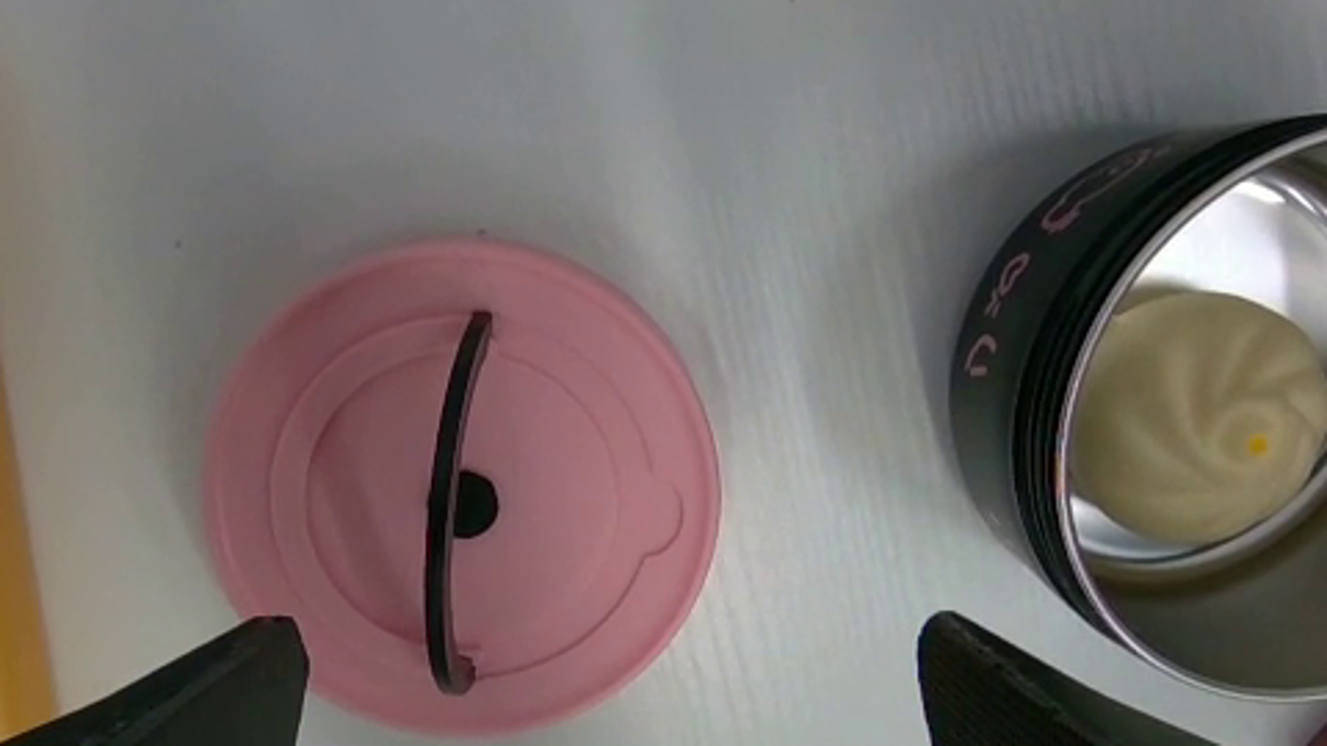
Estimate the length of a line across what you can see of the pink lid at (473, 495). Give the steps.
True span ~ 11.9 cm
Endpoints: (287, 309), (643, 665)
Span in pixels = sqrt((643 - 287)**2 + (665 - 309)**2) = 503 px
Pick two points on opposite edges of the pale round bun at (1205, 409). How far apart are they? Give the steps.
True span ~ 5.7 cm
Endpoints: (1162, 539), (1242, 300)
Span in pixels = sqrt((1242 - 1162)**2 + (539 - 300)**2) = 252 px
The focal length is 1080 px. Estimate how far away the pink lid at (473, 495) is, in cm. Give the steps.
Distance = focal length * true span / span in pixels = 1080 * 11.9 / 503 = 25.6 cm
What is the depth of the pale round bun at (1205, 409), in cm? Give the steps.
Distance = focal length * true span / span in pixels = 1080 * 5.7 / 252 = 24.4 cm
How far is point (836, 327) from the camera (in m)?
0.264
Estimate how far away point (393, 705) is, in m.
0.269
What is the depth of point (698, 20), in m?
0.242
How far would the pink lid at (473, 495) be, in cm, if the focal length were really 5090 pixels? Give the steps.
Distance = focal length * true span / span in pixels = 5090 * 11.9 / 503 = 120.4 cm
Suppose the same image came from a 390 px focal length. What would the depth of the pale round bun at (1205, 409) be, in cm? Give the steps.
Distance = focal length * true span / span in pixels = 390 * 5.7 / 252 = 8.8 cm
